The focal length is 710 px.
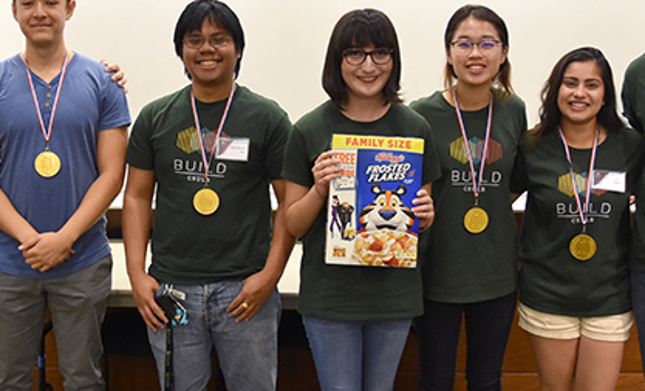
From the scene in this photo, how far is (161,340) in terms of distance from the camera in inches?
82.5

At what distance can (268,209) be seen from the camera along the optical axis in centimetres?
212

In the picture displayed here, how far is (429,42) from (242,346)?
65.2 inches

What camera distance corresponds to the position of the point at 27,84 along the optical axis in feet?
6.89

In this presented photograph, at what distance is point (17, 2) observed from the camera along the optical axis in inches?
82.1

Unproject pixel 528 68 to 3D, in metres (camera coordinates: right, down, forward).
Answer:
(0.89, -0.54, 3.12)

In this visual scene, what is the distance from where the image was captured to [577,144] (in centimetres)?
206

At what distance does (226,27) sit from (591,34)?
181 centimetres

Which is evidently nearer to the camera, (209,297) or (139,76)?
(209,297)

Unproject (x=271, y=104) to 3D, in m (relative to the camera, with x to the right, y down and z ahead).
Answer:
(-0.15, -0.26, 2.08)

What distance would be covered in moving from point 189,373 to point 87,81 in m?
0.93

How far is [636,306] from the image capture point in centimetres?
205

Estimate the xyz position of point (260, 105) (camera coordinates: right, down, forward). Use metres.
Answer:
(-0.18, -0.25, 2.06)

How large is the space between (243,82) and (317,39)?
37 centimetres

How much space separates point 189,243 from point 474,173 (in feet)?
2.73

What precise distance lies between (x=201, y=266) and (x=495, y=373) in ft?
3.06

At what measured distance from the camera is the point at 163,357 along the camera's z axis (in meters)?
2.10

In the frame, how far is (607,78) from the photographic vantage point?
2.02 metres

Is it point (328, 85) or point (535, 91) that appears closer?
point (328, 85)

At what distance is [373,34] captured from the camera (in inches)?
70.5

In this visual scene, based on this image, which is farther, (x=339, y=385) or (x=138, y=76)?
(x=138, y=76)
